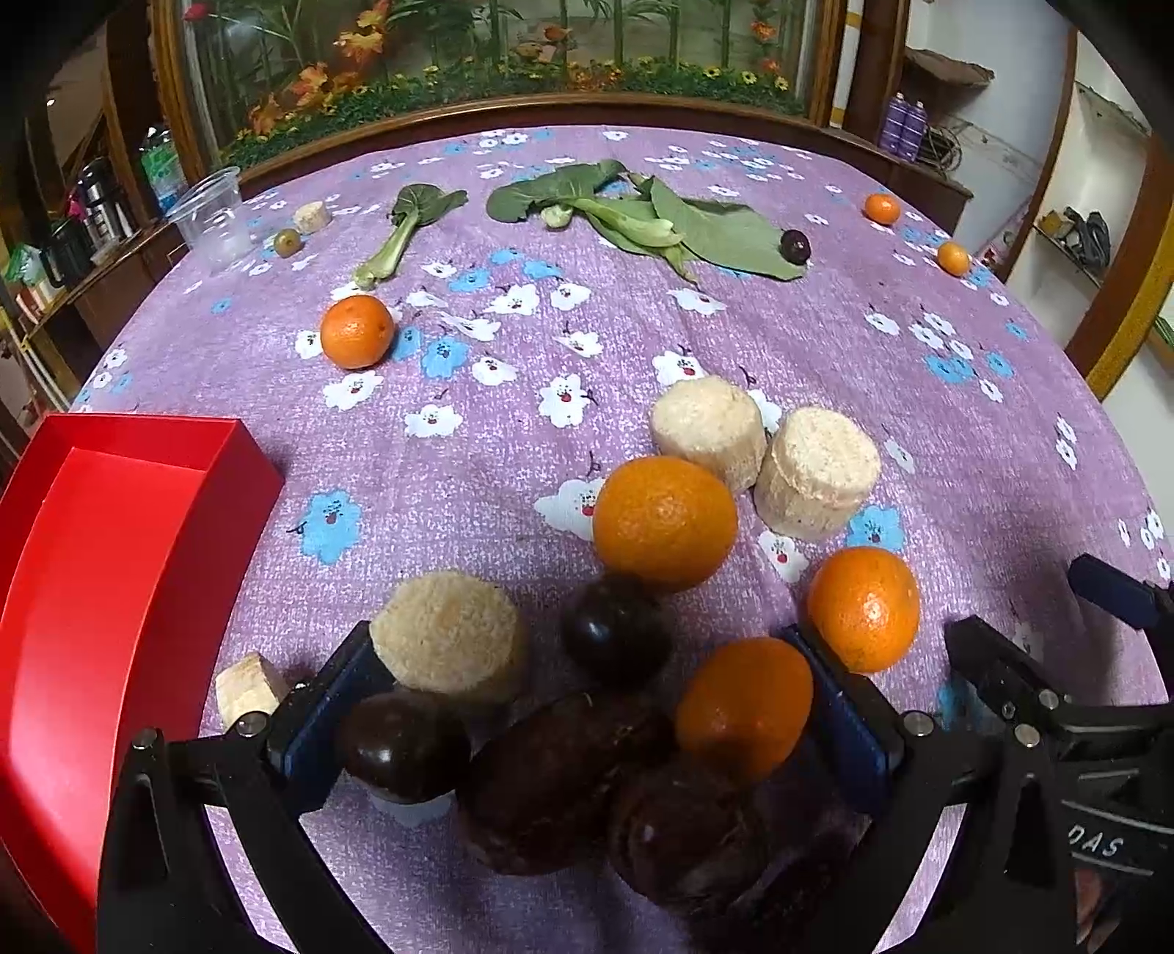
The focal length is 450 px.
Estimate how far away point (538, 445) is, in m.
0.146
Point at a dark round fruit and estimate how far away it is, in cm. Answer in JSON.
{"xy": [613, 624], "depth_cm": 9.4}
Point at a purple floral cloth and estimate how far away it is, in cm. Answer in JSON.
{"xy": [470, 452], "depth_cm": 14.6}
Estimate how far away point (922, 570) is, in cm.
12.0
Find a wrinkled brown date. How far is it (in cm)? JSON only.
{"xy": [536, 793], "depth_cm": 6.9}
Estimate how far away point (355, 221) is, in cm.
27.4
